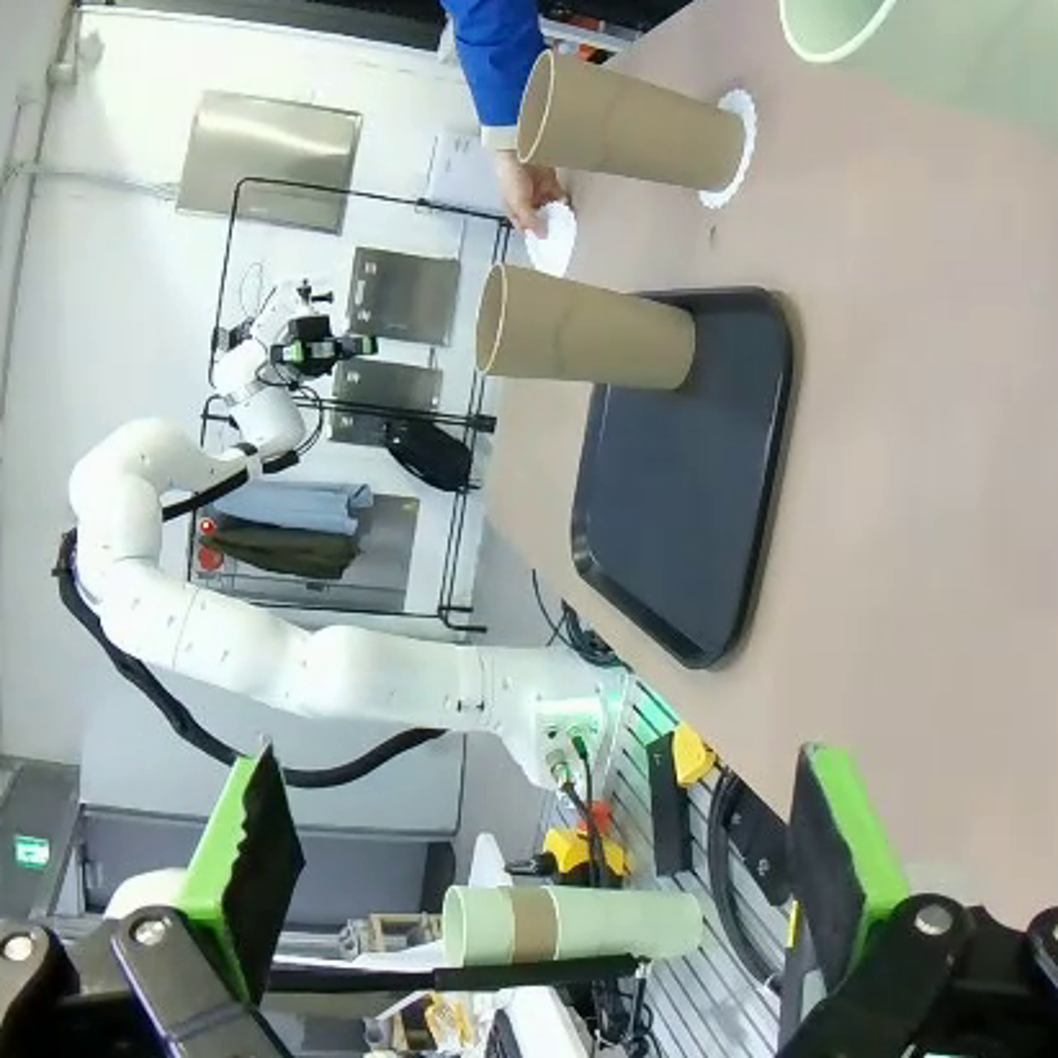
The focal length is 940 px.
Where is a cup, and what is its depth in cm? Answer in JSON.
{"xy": [544, 325], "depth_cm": 65.8}
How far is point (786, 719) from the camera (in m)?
0.536
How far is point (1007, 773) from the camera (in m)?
0.360
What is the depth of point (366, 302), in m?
4.125
